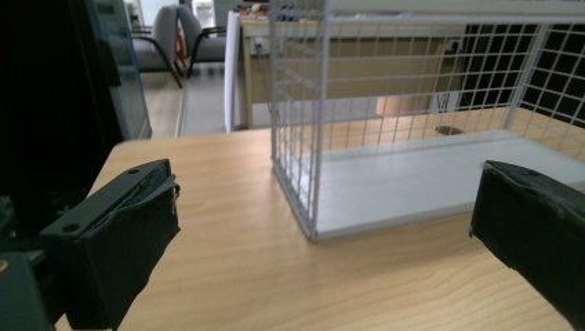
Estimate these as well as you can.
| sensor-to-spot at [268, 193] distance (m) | 0.354 |
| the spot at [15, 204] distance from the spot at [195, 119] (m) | 1.326 |
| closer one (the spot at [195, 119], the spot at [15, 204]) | spot at [15, 204] |
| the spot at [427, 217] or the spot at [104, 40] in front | spot at [427, 217] |
